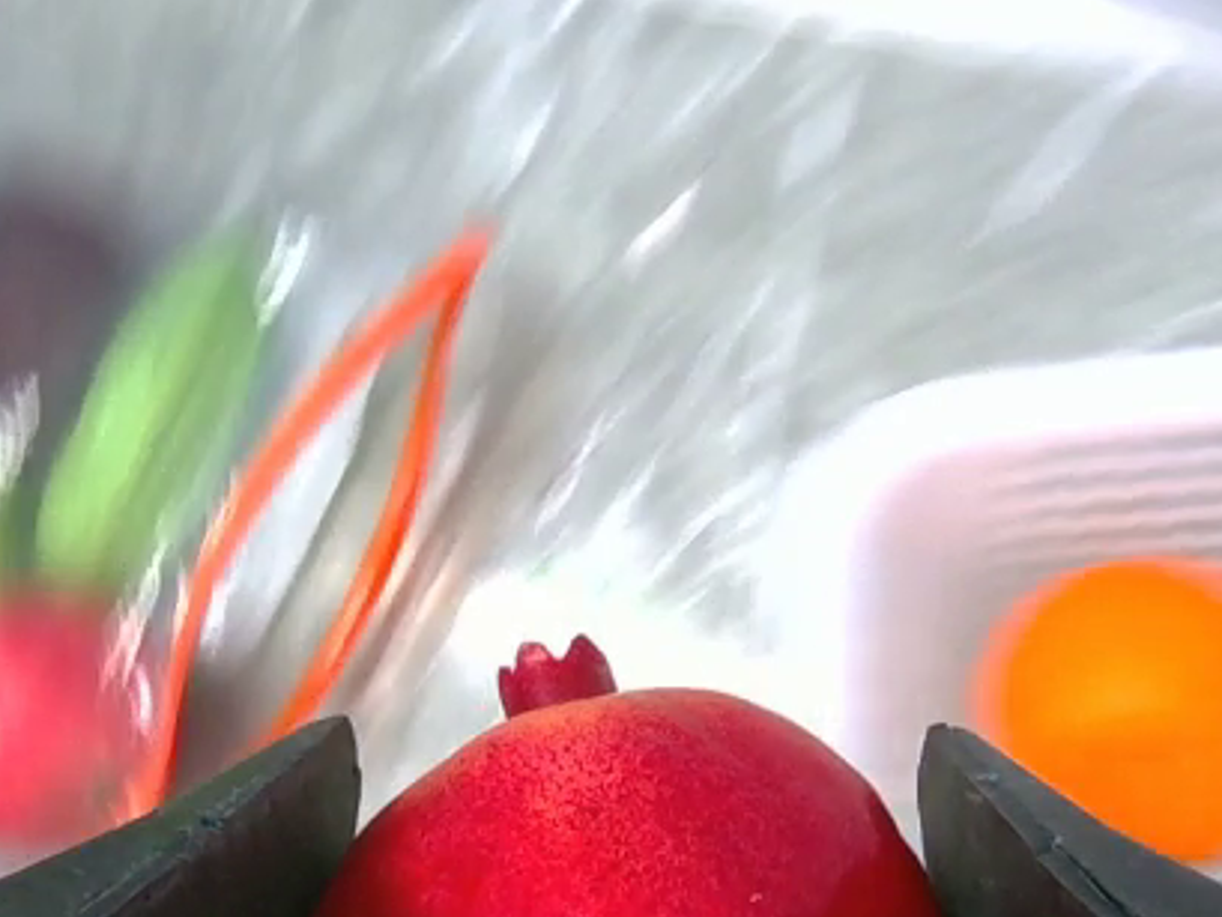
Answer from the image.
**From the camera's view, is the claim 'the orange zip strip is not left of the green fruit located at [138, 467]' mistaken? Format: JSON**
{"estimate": "no"}

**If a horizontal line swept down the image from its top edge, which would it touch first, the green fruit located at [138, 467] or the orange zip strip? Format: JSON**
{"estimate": "the orange zip strip"}

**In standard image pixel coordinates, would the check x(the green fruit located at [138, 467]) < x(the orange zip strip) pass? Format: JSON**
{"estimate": "yes"}

